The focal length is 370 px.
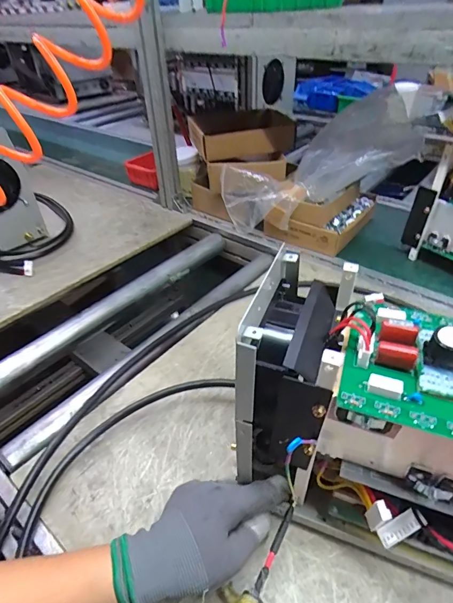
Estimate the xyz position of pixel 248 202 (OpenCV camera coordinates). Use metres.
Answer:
(0.047, -0.212, 0.796)

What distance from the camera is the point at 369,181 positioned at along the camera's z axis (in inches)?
43.91

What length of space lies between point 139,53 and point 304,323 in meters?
0.74

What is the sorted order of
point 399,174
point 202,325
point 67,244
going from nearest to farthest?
point 202,325 → point 67,244 → point 399,174

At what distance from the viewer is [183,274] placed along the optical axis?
0.81 m

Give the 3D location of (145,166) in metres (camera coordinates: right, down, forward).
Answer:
(-0.241, -0.401, 1.107)

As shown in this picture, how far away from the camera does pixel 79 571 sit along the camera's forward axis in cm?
29.3

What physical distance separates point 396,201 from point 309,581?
34.05 inches

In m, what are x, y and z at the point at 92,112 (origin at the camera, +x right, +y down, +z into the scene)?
(-0.693, -0.978, 1.930)

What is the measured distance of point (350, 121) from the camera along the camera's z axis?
74.6 cm

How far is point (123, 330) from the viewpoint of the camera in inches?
39.82

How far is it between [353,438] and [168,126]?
2.570 feet

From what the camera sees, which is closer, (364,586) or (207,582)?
(207,582)

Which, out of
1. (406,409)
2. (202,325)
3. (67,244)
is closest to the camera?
(406,409)

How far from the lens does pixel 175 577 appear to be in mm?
294

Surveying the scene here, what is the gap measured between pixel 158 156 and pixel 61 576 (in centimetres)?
82.6

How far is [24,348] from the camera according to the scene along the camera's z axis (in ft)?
1.98

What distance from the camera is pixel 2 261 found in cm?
76.6

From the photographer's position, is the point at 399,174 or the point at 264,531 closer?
the point at 264,531

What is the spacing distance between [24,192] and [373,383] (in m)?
0.79

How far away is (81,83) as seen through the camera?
2.01 meters

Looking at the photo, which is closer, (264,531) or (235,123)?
(264,531)

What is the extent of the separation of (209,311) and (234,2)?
1.714ft
